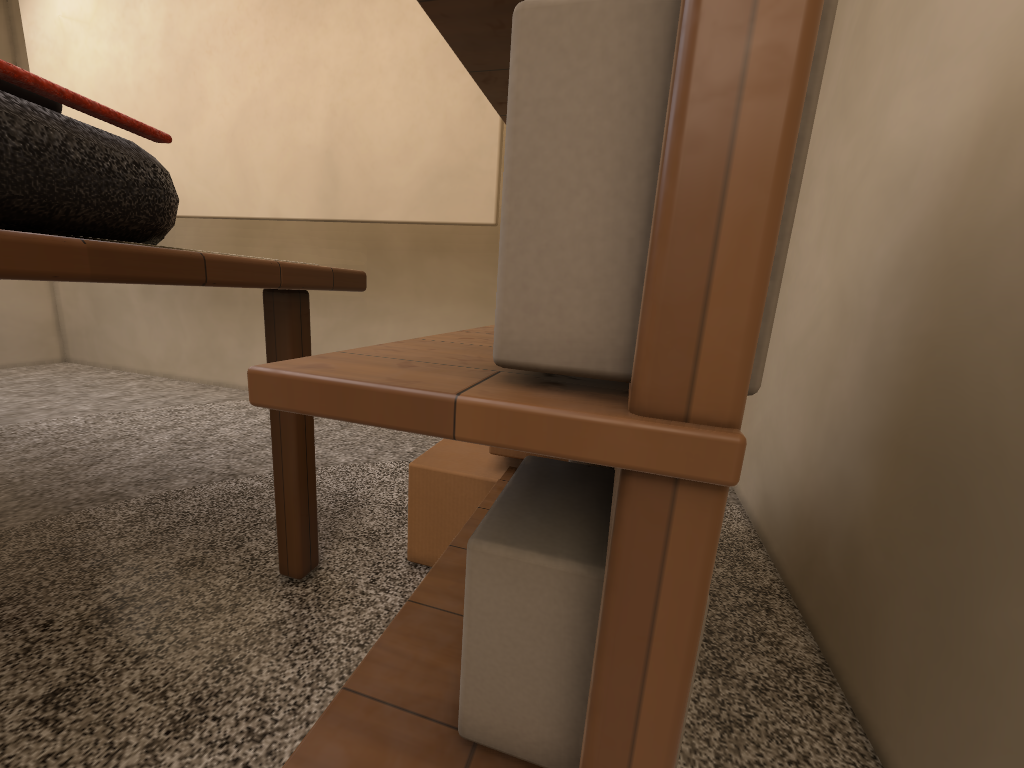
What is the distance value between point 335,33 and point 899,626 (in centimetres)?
230.9

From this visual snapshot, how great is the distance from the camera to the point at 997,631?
1.689 ft

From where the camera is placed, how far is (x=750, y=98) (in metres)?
0.190

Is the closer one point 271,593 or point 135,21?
point 271,593

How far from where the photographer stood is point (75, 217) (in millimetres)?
519

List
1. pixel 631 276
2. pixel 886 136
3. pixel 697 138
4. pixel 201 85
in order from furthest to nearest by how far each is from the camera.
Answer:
pixel 201 85, pixel 886 136, pixel 631 276, pixel 697 138

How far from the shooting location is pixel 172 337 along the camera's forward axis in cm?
269.4

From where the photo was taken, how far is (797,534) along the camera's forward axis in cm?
107.6

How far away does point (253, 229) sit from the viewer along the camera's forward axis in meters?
2.366

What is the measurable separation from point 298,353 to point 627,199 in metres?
0.843

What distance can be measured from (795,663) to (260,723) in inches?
40.09

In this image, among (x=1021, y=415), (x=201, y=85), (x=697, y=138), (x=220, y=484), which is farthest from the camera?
(x=201, y=85)

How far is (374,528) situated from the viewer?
1236mm

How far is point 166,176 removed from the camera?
634 millimetres

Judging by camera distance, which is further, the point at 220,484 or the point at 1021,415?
the point at 220,484

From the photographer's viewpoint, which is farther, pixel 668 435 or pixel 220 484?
pixel 220 484

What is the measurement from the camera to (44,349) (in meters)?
2.907

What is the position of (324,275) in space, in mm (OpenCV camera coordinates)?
(-386, -223, 853)

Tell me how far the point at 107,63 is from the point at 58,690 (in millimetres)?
2495

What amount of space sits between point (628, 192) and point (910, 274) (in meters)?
0.850

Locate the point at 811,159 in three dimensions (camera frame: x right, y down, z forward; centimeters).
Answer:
(94.0, -70.5, 130.1)

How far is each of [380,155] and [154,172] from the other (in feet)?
3.714

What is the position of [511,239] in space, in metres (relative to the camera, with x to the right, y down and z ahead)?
(0.000, -0.093, 0.266)
